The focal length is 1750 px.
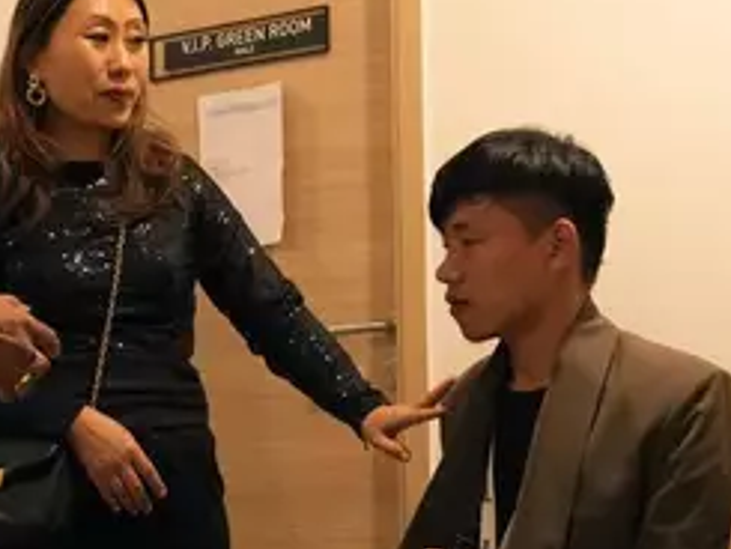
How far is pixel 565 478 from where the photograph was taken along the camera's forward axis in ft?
6.95

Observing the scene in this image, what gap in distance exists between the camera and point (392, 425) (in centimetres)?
227

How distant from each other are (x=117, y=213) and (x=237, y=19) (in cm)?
104

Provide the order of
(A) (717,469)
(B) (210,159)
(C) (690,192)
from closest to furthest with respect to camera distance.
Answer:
(A) (717,469) → (C) (690,192) → (B) (210,159)

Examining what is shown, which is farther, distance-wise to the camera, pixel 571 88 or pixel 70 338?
pixel 571 88

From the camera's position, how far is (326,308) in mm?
3061

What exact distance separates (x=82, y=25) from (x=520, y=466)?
816 mm

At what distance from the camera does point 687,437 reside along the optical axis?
2125 millimetres

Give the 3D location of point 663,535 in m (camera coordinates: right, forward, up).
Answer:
(0.35, 2.09, -0.31)

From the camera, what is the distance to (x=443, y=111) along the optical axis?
9.57 feet

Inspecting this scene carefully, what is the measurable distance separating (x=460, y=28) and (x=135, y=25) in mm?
724

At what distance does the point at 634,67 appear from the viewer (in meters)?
2.75

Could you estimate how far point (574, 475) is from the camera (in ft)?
6.95

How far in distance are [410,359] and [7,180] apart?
0.88m

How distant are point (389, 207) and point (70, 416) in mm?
1027

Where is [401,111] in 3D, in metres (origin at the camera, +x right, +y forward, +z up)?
(0.06, 2.94, 0.27)

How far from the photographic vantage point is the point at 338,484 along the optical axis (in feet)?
9.83

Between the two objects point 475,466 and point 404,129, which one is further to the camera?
point 404,129

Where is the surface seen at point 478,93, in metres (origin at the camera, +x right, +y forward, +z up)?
(0.18, 2.89, 0.29)

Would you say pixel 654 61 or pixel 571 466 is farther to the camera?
pixel 654 61

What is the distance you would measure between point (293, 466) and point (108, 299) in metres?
0.92

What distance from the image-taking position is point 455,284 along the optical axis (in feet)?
7.50

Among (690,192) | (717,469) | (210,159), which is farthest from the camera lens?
(210,159)
